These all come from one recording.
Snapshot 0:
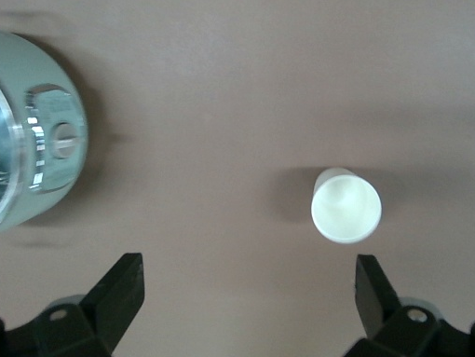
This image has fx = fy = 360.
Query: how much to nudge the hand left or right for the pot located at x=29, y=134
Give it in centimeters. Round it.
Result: Left 23 cm
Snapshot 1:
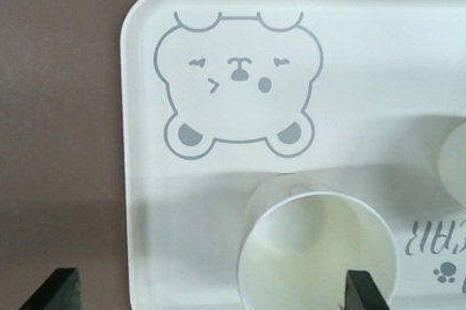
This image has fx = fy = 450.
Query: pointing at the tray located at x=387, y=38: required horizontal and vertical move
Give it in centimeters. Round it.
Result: Right 10 cm, then up 11 cm
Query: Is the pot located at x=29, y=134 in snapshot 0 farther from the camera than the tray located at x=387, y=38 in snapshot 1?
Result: Yes
